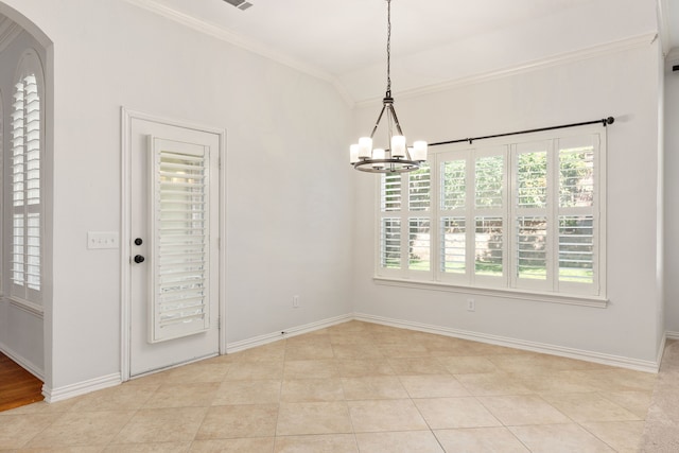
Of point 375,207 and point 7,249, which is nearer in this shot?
point 7,249

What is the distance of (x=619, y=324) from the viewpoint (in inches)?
149

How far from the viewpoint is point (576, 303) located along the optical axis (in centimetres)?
398

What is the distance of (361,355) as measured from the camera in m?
4.10

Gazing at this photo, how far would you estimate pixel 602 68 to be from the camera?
388cm

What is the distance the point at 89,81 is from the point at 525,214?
4053mm

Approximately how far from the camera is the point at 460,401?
3023 millimetres

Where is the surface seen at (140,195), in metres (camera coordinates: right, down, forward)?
(-1.64, -0.25, 3.46)

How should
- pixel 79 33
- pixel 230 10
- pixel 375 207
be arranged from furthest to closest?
pixel 375 207 → pixel 230 10 → pixel 79 33

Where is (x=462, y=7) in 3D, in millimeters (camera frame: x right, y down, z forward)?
(1077, -1920, 3680)

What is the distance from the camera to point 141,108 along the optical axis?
3.48m

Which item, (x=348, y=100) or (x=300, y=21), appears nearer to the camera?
(x=300, y=21)

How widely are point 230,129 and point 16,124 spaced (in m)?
1.87

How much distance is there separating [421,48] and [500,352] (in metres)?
3.29

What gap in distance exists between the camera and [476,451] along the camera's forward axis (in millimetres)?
2365

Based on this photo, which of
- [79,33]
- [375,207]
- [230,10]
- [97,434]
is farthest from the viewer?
[375,207]

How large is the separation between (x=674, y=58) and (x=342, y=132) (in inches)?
148

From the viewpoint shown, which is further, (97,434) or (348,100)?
(348,100)

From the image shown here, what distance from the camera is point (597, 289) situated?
388cm

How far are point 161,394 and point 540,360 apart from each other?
3322 millimetres

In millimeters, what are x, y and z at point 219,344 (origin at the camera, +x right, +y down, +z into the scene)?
(-1163, 1138, 4047)

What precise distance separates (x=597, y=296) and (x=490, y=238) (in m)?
1.12

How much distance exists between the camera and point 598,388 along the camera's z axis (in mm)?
3250
